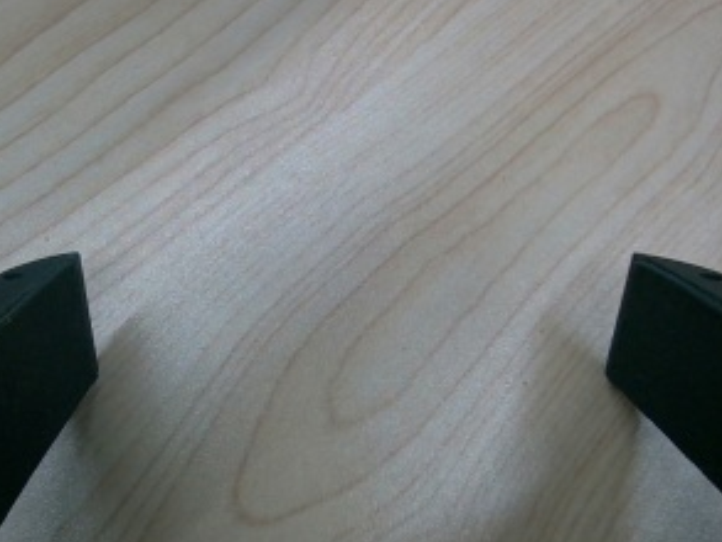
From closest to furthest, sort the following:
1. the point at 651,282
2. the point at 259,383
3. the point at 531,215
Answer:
the point at 651,282 → the point at 259,383 → the point at 531,215

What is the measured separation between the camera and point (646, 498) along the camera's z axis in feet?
0.351

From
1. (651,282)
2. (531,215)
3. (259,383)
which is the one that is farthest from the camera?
(531,215)

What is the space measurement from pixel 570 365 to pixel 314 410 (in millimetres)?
55

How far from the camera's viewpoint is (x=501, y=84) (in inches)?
5.89

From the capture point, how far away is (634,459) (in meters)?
0.110

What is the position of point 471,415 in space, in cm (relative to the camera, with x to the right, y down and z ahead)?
(2.2, 2.9, 11.0)

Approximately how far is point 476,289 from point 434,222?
19 mm

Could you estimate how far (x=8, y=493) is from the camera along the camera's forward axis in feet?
0.213

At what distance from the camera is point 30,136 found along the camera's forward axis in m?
0.129

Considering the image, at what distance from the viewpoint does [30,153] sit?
127mm

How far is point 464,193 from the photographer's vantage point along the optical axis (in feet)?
0.436

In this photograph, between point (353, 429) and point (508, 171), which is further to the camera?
point (508, 171)

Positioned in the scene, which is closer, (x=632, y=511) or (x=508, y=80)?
(x=632, y=511)

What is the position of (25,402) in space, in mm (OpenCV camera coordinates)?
(-46, 18, 68)

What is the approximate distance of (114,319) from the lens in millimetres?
111

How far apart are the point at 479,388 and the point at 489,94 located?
0.080 metres

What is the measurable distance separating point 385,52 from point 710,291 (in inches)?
4.13

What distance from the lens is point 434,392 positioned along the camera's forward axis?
0.112m

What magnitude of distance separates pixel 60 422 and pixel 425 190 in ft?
0.304

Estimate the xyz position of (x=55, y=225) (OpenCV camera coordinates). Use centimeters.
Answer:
(-7.2, -1.1, 11.9)

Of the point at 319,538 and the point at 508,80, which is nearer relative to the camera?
the point at 319,538

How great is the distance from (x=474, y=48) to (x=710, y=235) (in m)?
0.077
